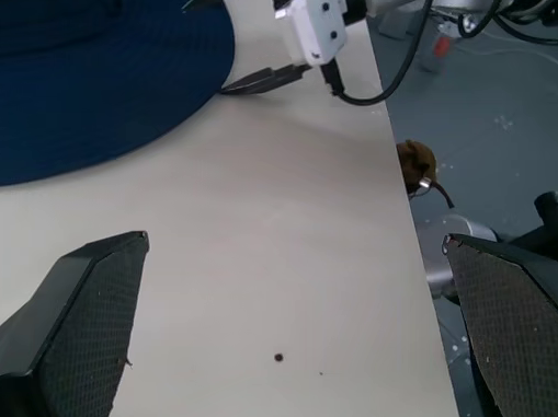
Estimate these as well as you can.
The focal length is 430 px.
Q: distance between the surface at (x=115, y=81) and the surface at (x=63, y=355)? Roughly is fine.
=> 14 inches
Depth comparison between the surface at (x=7, y=327) and the surface at (x=115, y=81): which is farther?
=> The surface at (x=115, y=81)
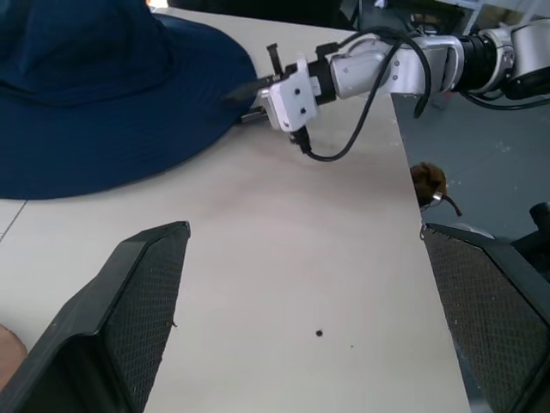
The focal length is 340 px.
Q: distance between the surface at (x=312, y=114) and the surface at (x=77, y=94)? Roughly is fine.
=> 10 inches
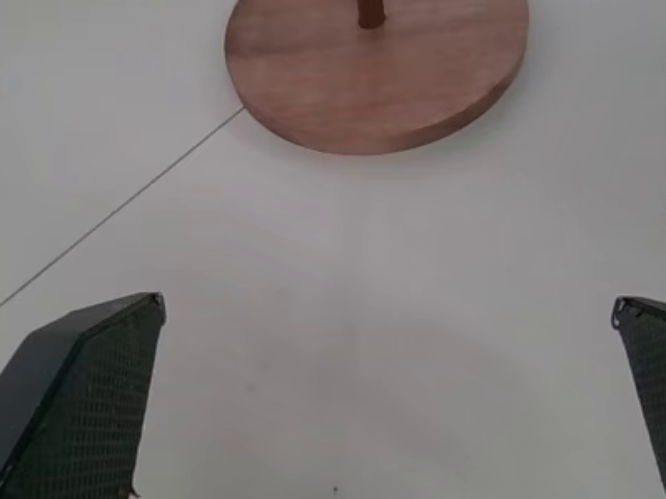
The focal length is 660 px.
Q: distance between the surface at (x=296, y=47) and the surface at (x=359, y=421)? Roughly is fine.
=> 7 inches
